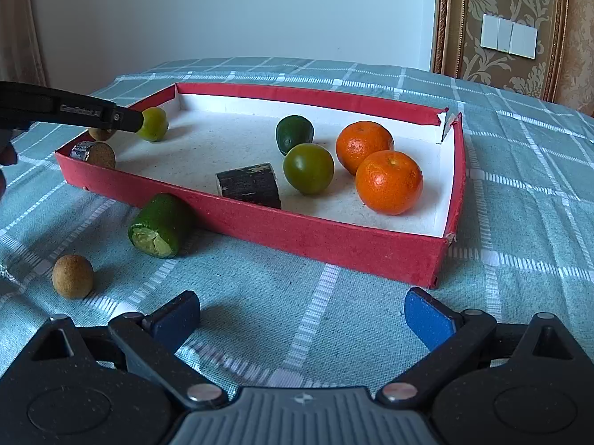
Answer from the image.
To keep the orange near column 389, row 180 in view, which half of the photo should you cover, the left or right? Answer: left
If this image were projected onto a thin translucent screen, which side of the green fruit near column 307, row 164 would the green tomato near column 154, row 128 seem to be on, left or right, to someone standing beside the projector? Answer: left
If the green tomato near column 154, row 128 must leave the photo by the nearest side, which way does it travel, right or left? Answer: left
